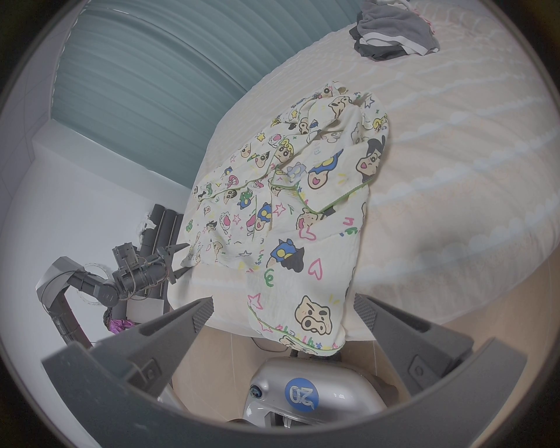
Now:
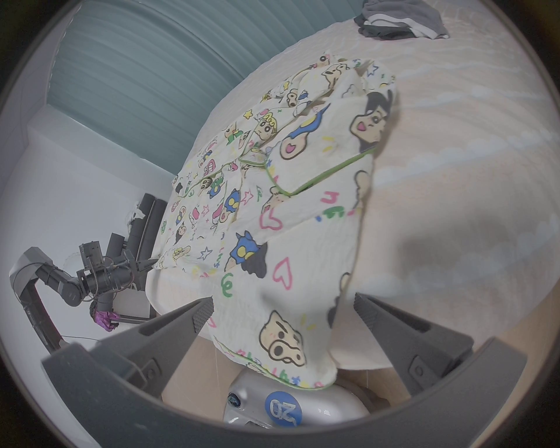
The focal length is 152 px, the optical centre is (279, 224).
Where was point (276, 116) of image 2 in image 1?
[292, 142]
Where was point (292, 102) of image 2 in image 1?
[304, 131]
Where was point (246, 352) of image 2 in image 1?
[283, 326]
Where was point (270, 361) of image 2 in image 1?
[302, 331]
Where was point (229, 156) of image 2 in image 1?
[251, 174]
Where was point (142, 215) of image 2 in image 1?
[153, 225]
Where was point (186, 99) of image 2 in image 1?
[192, 113]
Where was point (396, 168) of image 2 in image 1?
[384, 193]
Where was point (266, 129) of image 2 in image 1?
[284, 154]
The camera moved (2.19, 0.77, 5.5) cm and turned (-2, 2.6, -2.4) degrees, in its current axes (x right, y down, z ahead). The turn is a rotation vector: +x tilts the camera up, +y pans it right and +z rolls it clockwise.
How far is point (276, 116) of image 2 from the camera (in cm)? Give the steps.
Match in image 1: (292, 142)
Lens distortion: too large to triangulate
Depth ≈ 19.8 cm
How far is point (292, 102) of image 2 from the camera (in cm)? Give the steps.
Match in image 1: (304, 131)
Lens distortion: too large to triangulate
Depth ≈ 19.8 cm
